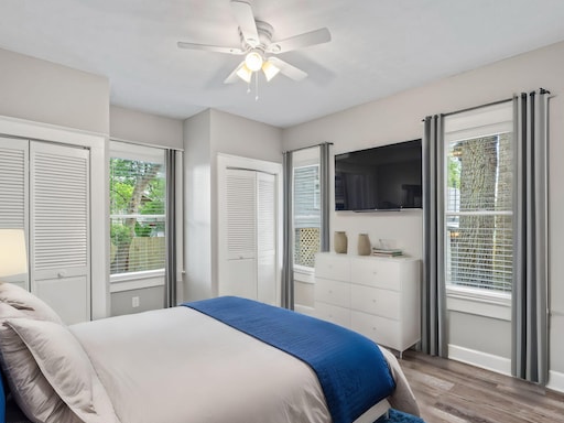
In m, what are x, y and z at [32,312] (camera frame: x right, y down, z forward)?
(-1.17, 0.47, 1.54)

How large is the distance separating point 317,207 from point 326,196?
246 mm

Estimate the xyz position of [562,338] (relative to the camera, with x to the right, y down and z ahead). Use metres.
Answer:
(2.16, 0.98, 2.53)

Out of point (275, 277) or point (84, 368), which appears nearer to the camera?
point (84, 368)

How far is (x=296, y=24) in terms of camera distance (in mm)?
2335

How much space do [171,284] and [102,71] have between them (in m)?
2.60

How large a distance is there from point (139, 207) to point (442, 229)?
3.50 m

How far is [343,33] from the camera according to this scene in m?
2.46

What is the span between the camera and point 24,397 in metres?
1.11

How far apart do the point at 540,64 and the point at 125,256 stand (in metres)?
4.58

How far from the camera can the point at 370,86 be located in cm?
342

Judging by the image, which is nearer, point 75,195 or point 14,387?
point 14,387

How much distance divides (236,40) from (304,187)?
241 cm

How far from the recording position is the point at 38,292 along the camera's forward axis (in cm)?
282

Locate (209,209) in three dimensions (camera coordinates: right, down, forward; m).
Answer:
(-0.88, -0.02, 4.03)

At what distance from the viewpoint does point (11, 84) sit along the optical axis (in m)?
2.75

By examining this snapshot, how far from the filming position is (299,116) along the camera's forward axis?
4.40 metres

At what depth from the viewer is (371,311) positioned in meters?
3.37

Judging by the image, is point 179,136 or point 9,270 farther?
point 179,136

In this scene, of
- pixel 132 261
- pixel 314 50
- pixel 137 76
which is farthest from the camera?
pixel 132 261

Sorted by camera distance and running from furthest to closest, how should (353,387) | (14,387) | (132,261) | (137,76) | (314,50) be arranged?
1. (132,261)
2. (137,76)
3. (314,50)
4. (353,387)
5. (14,387)

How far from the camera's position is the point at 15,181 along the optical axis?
2730 mm

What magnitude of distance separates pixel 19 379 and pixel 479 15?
10.3ft
